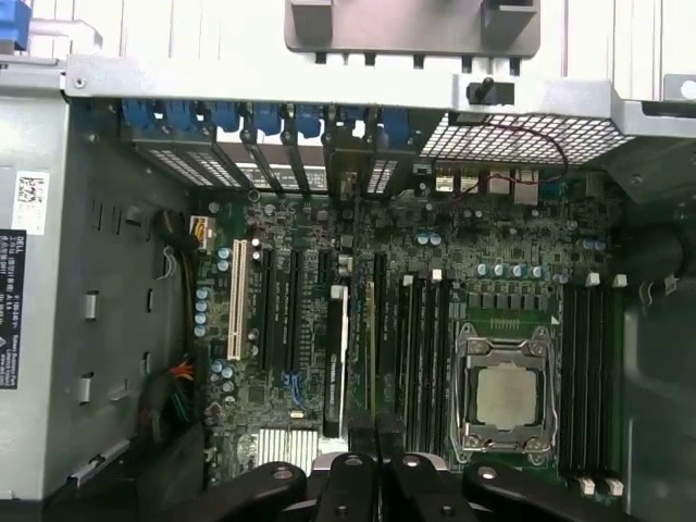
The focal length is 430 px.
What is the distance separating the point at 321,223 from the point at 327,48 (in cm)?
14.5

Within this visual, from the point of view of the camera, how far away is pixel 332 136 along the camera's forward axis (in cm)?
21.5

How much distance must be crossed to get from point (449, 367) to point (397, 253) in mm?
93

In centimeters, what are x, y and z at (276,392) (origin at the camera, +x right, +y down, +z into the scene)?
(-5.1, 9.2, 31.7)

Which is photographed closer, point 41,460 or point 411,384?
point 41,460

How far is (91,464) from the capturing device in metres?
0.202

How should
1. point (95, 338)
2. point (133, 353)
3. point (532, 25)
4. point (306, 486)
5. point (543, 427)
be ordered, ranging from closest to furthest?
point (306, 486) < point (95, 338) < point (133, 353) < point (543, 427) < point (532, 25)

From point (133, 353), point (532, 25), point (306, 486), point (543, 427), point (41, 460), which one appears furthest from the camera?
point (532, 25)

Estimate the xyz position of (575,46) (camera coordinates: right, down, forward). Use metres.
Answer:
(0.189, -0.182, 0.351)

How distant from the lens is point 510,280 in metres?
0.323

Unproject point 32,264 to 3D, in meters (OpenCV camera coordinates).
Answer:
(-0.127, -0.001, 0.173)

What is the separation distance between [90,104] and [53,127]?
0.071 ft

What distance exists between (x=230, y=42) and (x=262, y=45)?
27 millimetres

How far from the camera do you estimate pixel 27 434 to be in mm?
171

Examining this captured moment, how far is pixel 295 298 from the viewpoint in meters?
0.317

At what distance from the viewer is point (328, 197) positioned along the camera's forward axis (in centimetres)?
32.3

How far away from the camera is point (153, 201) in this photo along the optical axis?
0.846 feet

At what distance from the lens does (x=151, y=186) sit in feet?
0.835

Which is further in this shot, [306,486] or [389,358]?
[389,358]

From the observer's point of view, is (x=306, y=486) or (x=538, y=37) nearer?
(x=306, y=486)

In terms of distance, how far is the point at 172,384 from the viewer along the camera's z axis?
0.870 feet

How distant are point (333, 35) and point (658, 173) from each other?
25.1cm

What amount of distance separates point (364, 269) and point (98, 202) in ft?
0.593
